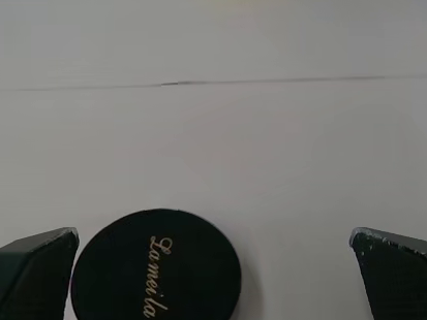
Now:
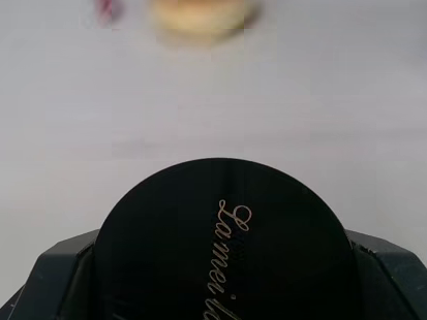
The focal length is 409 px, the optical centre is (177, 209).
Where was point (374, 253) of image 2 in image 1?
on the gripper
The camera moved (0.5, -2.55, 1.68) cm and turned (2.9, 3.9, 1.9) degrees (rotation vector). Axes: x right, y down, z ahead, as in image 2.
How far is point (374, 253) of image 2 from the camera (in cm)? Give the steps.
Same point in image 1: it moves with the camera, so can't triangulate
Estimated depth ≈ 7.4 cm
